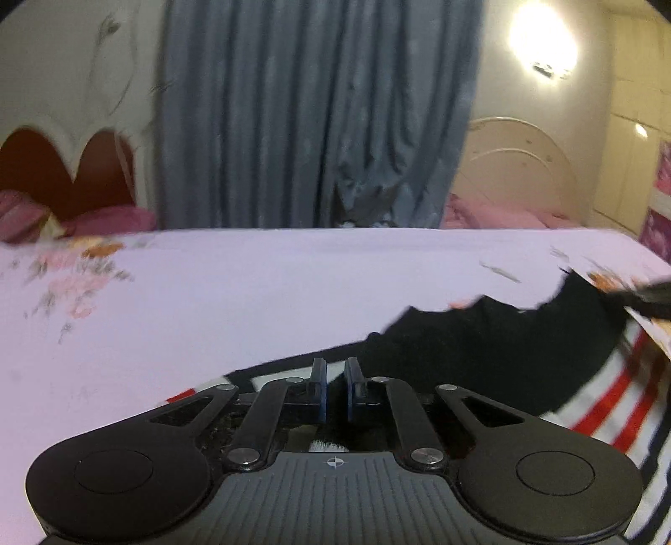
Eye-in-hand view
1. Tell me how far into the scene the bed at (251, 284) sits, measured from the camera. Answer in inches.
11.7
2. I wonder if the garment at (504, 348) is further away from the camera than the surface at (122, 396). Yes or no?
yes
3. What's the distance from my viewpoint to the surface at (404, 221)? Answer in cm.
151.6
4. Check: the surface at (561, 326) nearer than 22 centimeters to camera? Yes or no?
no
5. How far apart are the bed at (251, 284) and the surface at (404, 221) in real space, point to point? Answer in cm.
132.9
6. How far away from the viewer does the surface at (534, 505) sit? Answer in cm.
3.9
